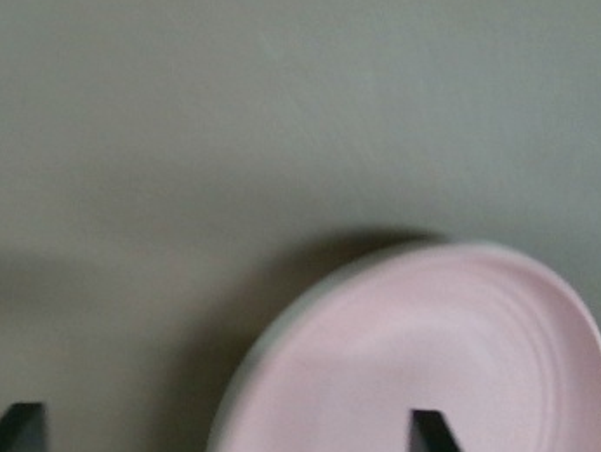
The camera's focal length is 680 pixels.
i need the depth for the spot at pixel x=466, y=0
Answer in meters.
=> Around 0.284 meters.
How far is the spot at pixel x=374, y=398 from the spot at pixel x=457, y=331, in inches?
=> Roughly 1.8 inches.
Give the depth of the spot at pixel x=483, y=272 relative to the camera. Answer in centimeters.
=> About 28.3 centimeters from the camera.
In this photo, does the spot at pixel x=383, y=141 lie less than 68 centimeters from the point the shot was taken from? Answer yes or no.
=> yes
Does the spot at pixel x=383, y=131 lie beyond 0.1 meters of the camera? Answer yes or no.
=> yes
